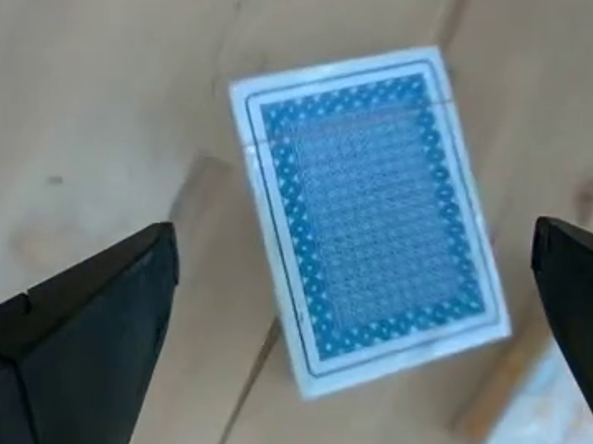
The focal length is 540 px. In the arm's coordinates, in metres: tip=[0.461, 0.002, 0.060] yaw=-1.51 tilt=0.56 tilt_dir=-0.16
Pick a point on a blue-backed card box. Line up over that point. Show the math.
Blue-backed card box: at (369, 220)
Spot straight below the gripper: (330, 251)
Error right in the image ≈ 0.012 m
Error up in the image ≈ 0.009 m
Image right, in the arm's axes = (cos(yaw), sin(yaw)) = (cos(-1.51), sin(-1.51)) = (0.061, -0.998)
Image up, in the arm's axes = (-sin(yaw), cos(yaw)) = (0.998, 0.061)
Move = error right · image right + error up · image up = 0.012 · (0.061, -0.998) + 0.009 · (0.998, 0.061) = (0.010, -0.011) m
New position = tip + move = (0.461, 0.002) + (0.010, -0.011) = (0.471, -0.009) m
Length of the move = √(0.010² + (-0.011)²) = 0.015 m
Lined up already (within 0.02 m)? 0.015 < 0.02, so yes
